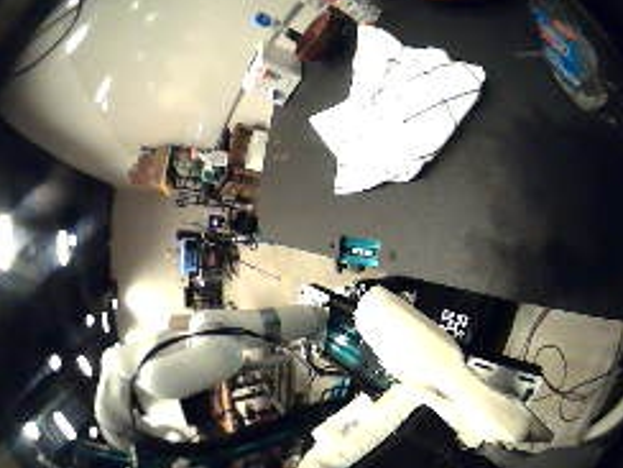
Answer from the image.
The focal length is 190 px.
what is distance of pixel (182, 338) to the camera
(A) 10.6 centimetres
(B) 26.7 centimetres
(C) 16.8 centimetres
(B)
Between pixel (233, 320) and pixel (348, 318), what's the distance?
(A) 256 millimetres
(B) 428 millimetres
(A)
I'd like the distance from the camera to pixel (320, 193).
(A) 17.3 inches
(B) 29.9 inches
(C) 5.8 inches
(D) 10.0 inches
(A)
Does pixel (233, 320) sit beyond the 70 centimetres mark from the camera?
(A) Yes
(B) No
(B)
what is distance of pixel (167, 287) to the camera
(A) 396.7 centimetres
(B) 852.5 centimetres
(A)
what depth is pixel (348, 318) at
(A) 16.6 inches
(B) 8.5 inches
(A)
